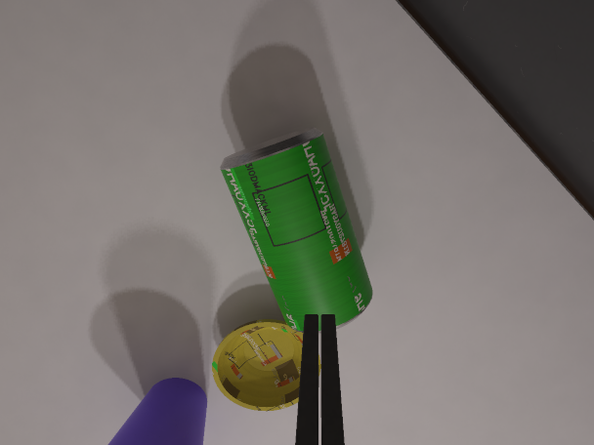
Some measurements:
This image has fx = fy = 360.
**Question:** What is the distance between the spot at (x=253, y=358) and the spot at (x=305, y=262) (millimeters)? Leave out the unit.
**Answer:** 139

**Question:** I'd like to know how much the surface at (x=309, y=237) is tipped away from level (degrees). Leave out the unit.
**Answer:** 10

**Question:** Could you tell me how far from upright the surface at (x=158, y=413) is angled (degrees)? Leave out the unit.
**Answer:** 8

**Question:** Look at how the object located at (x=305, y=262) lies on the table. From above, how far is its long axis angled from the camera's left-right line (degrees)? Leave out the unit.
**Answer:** 70

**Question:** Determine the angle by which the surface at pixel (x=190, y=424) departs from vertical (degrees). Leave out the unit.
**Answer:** 8

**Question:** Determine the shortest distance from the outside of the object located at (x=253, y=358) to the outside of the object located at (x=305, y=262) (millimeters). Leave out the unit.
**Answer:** 11

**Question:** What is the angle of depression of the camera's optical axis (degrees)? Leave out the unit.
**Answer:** 73

